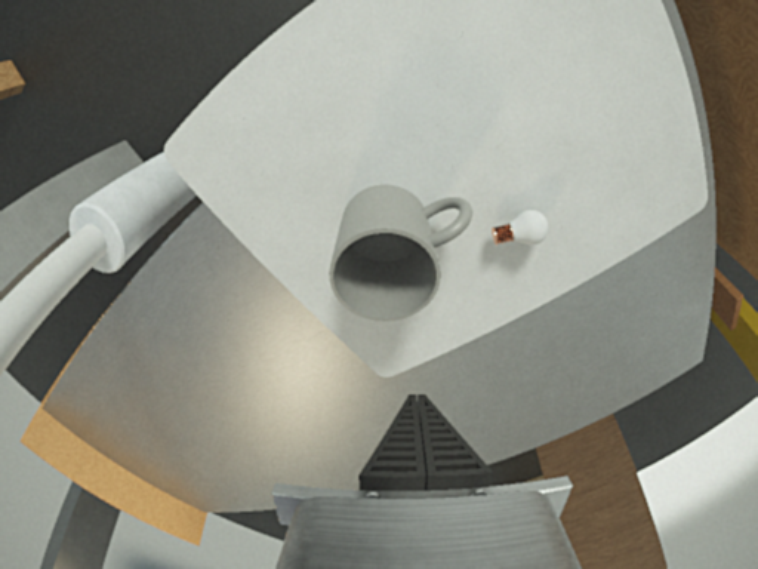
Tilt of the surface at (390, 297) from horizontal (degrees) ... 90
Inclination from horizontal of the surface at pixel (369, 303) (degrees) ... 90
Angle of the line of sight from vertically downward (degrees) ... 36
